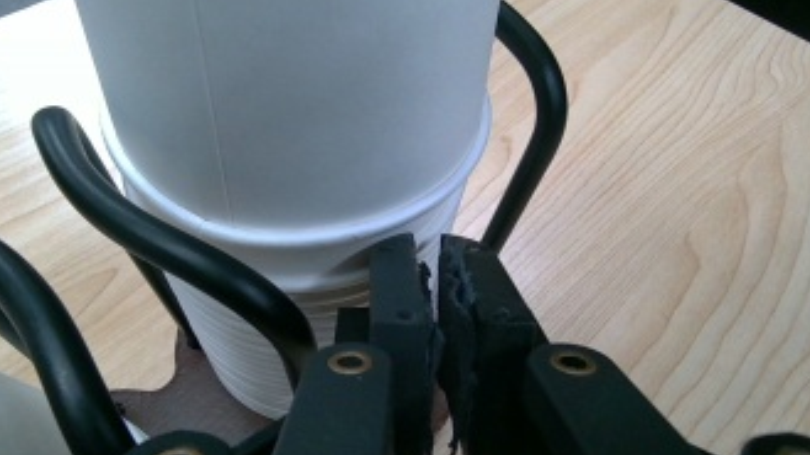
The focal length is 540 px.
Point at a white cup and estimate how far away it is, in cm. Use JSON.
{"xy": [296, 119], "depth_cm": 6.8}
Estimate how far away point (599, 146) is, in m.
0.276
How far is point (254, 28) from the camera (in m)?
0.060
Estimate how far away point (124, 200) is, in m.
0.073
